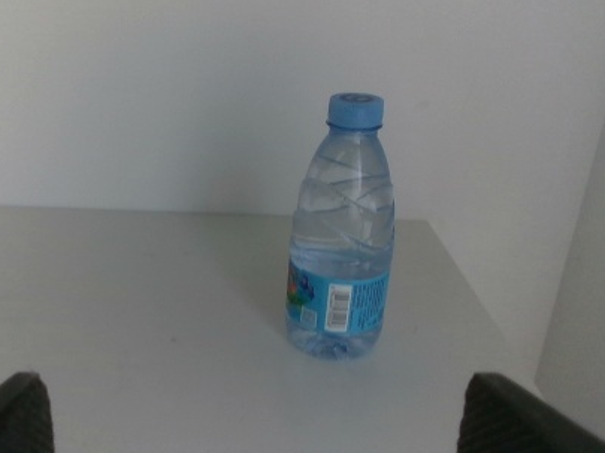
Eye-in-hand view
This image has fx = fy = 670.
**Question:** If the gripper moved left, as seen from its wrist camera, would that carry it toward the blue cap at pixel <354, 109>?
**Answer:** no

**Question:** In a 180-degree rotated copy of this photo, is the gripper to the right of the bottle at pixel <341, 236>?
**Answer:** yes

